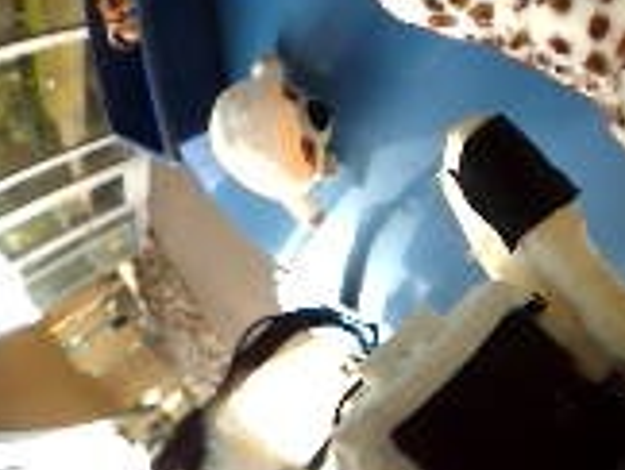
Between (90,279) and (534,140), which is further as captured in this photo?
(90,279)

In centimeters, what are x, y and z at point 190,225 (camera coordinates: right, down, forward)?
(-118.7, -5.5, 281.6)

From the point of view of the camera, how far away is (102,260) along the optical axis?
383.4cm

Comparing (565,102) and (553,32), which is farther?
(565,102)

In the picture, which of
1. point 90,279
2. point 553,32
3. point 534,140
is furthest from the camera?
point 90,279

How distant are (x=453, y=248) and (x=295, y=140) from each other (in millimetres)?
170

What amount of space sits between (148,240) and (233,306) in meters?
2.119

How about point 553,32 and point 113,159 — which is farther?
point 113,159

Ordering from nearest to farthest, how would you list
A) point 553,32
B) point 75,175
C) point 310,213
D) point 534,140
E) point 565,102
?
point 553,32 → point 565,102 → point 534,140 → point 310,213 → point 75,175

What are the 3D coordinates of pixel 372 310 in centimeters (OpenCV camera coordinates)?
(7.4, 9.7, 37.4)

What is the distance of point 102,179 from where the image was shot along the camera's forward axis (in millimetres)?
2491

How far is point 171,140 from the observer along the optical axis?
0.268m

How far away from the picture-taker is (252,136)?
17.2 centimetres

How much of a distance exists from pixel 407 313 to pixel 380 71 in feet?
0.883

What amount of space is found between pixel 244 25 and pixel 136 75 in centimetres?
25.8

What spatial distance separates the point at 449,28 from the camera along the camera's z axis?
0.107 metres

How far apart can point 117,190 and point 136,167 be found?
0.438 metres

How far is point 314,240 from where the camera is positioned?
36.8 centimetres

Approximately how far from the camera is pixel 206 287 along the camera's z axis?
3.520 metres

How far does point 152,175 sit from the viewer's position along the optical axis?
294.0cm

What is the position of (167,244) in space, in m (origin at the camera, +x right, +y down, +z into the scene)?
(-1.918, 0.199, 3.791)

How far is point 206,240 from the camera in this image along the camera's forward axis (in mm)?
2737

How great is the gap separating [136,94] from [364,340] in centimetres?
56.2
